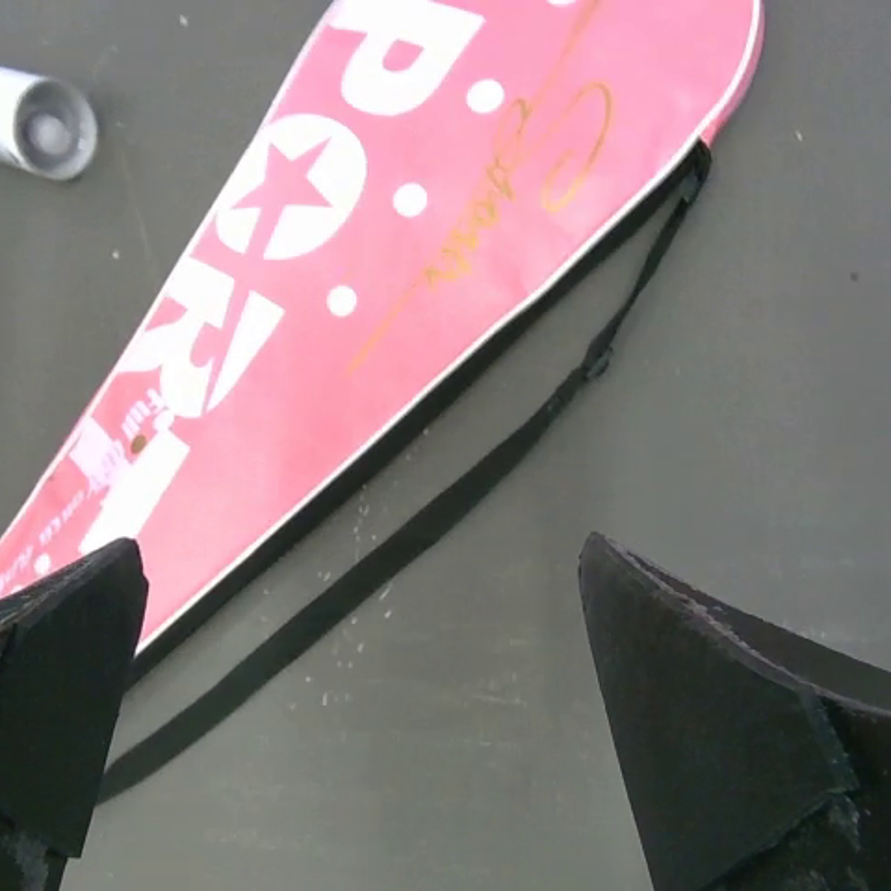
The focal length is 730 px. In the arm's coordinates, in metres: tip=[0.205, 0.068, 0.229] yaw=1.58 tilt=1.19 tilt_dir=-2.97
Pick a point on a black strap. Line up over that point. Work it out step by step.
Black strap: at (439, 518)
Going straight down, the gripper lands at: (536, 619)
Offset right in the image ~ -0.047 m
Offset up in the image ~ 0.050 m
Image right, in the arm's axes = (cos(yaw), sin(yaw)) = (cos(1.58), sin(1.58)) = (-0.009, 1.000)
Image up, in the arm's axes = (-sin(yaw), cos(yaw)) = (-1.000, -0.009)
Move = offset right * image right + offset up * image up = -0.047 * (-0.009, 1.000) + 0.050 * (-1.000, -0.009) = (-0.050, -0.047) m
New position = tip + move = (0.205, 0.068) + (-0.050, -0.047) = (0.155, 0.021) m
Length of the move = sqrt((-0.050)**2 + (-0.047)**2) = 0.069 m
Already lined up (within 0.02 m)? 0.069 >= 0.02, so no
